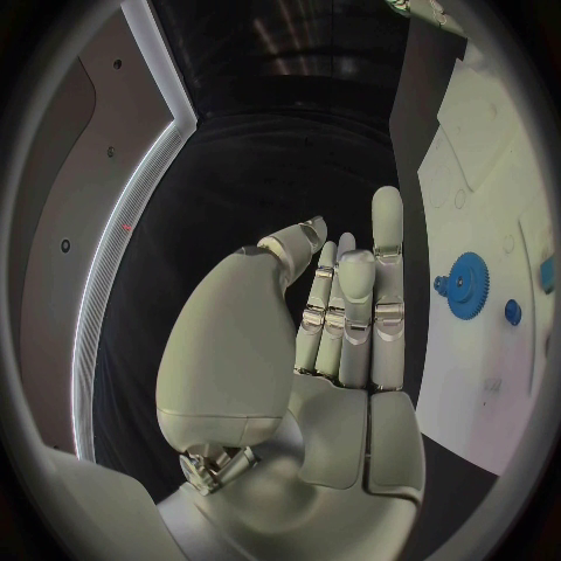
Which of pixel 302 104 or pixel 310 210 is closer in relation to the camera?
pixel 310 210

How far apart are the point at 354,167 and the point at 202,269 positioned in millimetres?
753

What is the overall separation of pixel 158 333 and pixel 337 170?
101.2 cm

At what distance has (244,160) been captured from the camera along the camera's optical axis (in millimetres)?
739

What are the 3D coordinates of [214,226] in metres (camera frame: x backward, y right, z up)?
(-0.664, -0.308, 0.200)

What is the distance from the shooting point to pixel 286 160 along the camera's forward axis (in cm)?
67.9

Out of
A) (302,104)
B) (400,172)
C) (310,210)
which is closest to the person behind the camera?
(400,172)

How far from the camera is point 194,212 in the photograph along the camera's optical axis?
2.366 feet

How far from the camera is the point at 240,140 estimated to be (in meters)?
0.806

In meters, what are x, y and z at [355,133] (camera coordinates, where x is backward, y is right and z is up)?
(-0.672, 0.396, 0.643)

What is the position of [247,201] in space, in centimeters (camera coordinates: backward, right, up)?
(-65.8, -15.7, 28.1)

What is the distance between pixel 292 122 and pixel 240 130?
34.7 cm

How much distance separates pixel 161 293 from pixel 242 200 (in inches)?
20.87

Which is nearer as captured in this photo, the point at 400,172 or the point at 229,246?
the point at 400,172

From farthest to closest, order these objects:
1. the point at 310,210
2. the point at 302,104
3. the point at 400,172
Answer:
the point at 302,104
the point at 310,210
the point at 400,172

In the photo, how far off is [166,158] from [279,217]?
1151 mm

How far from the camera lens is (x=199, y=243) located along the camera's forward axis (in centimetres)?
66.1

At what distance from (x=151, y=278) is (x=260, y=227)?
2.093 feet

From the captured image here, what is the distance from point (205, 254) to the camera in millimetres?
638

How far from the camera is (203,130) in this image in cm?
98.1

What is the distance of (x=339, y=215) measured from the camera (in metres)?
0.555

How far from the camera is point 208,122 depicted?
1.010 m
